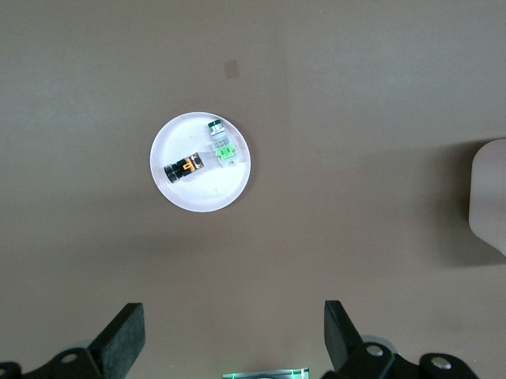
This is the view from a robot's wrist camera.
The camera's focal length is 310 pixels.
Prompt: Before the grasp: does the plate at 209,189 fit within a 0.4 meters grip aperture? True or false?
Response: True

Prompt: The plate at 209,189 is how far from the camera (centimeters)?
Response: About 58.8 centimeters

